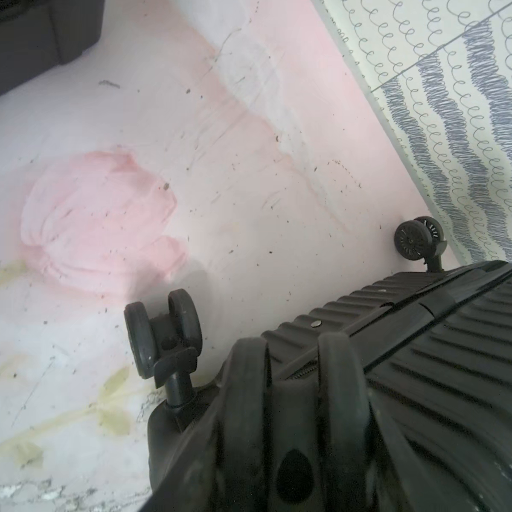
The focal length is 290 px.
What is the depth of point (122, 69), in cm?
23.3
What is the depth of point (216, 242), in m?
0.268
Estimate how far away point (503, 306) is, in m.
0.208
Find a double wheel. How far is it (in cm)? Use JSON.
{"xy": [337, 398], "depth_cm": 7.1}
